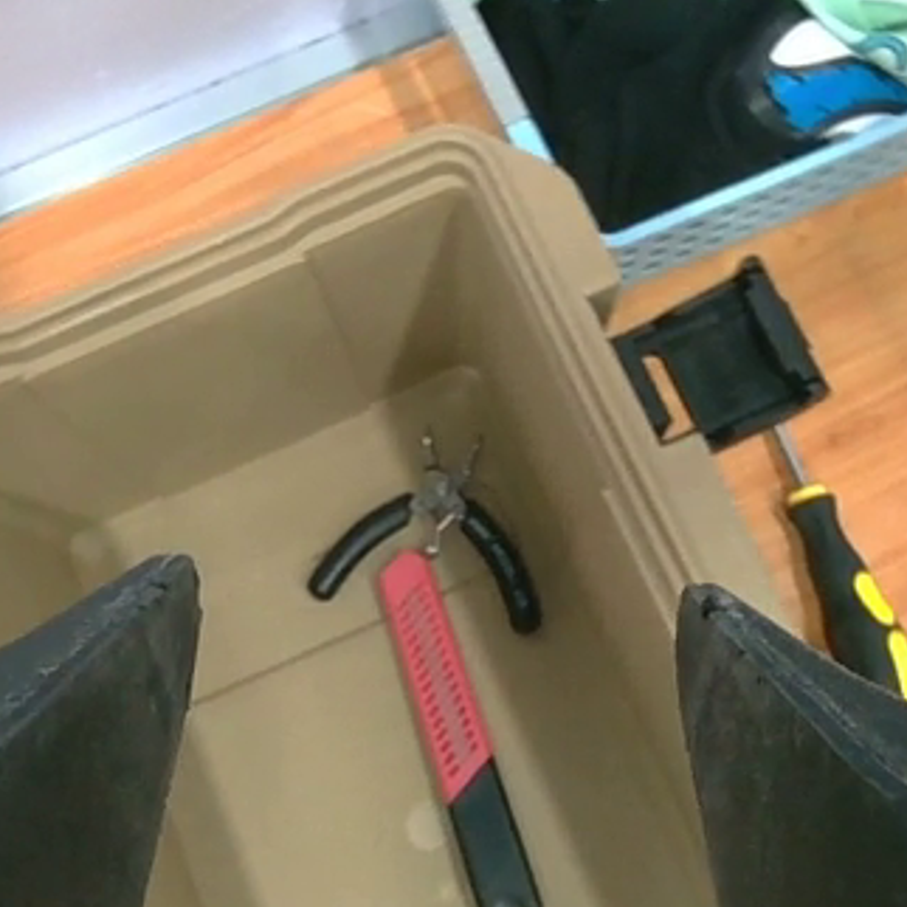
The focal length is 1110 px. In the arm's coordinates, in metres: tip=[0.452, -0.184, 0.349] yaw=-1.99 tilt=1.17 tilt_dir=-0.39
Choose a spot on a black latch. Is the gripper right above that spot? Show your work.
Black latch: at (736, 356)
Where the gripper would land: (493, 732)
Error right in the picture ≈ 0.082 m
Error up in the picture ≈ 0.111 m
Picture right, in the arm's axes = (cos(yaw), sin(yaw)) = (cos(-1.99), sin(-1.99)) = (-0.407, -0.913)
Picture up, in the arm's axes = (-sin(yaw), cos(yaw)) = (0.913, -0.407)
Move = error right × picture right + error up × picture up = 0.082 × (-0.407, -0.913) + 0.111 × (0.913, -0.407) = (0.068, -0.120) m
Goal = tip + move = (0.452, -0.184) + (0.068, -0.120) = (0.520, -0.304) m
Distance to move = √(0.068² + (-0.120)²) = 0.138 m
Lined up (within 0.02 m)? 0.138 ≥ 0.02, so no
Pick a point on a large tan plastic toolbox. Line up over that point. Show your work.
Large tan plastic toolbox: at (229, 398)
Where the gripper would land: (493, 732)
Error right in the picture ≈ -0.096 m
Error up in the picture ≈ 0.115 m
Picture right, in the arm's axes = (cos(yaw), sin(yaw)) = (cos(-1.99), sin(-1.99)) = (-0.407, -0.913)
Picture up, in the arm's axes = (-sin(yaw), cos(yaw)) = (0.913, -0.407)
Move = error right × picture right + error up × picture up = -0.096 × (-0.407, -0.913) + 0.115 × (0.913, -0.407) = (0.144, 0.041) m
Goal = tip + move = (0.452, -0.184) + (0.144, 0.041) = (0.596, -0.143) m
Distance to move = √(0.144² + 0.041²) = 0.150 m
Lined up to begin with (within 0.02 m)? 0.150 ≥ 0.02, so no
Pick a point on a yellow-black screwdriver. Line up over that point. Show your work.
Yellow-black screwdriver: at (866, 637)
Where the gripper would land: (493, 732)
Error right in the picture ≈ 0.149 m
Error up in the picture ≈ 0.037 m
Picture right, in the arm's axes = (cos(yaw), sin(yaw)) = (cos(-1.99), sin(-1.99)) = (-0.407, -0.913)
Picture up, in the arm's axes = (-sin(yaw), cos(yaw)) = (0.913, -0.407)
Move = error right × picture right + error up × picture up = 0.149 × (-0.407, -0.913) + 0.037 × (0.913, -0.407) = (-0.027, -0.151) m
Goal = tip + move = (0.452, -0.184) + (-0.027, -0.151) = (0.425, -0.335) m
Distance to move = √((-0.027)² + (-0.151)²) = 0.153 m
Lined up to begin with (within 0.02 m)? 0.153 ≥ 0.02, so no
